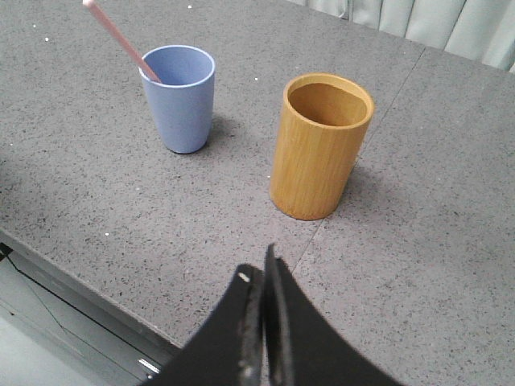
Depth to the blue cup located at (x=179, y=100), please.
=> 0.40 m
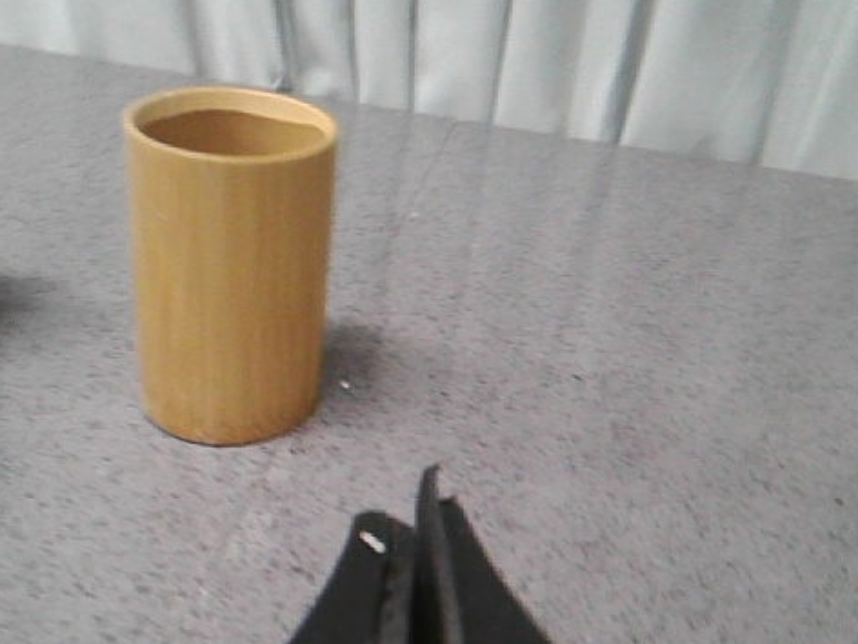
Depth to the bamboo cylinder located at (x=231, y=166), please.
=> 0.31 m
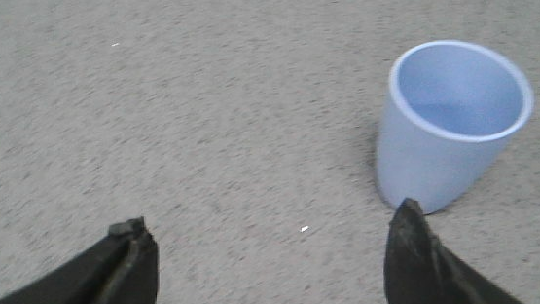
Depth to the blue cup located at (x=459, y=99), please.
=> 0.32 m
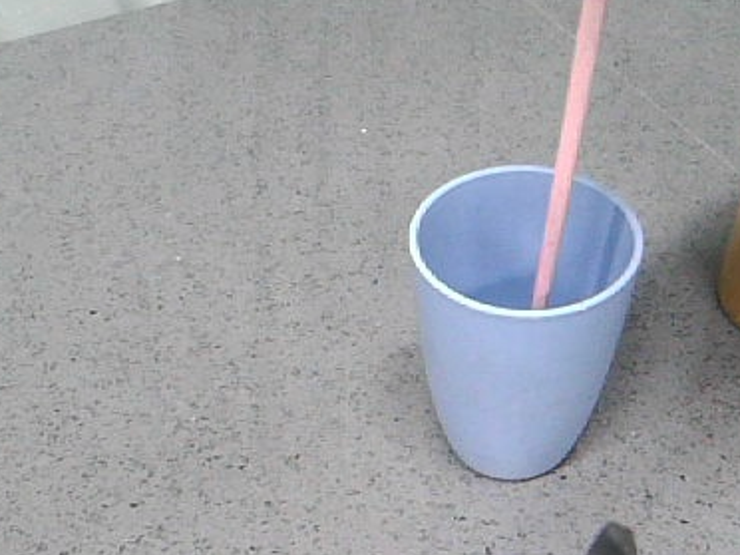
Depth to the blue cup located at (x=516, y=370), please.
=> 0.32 m
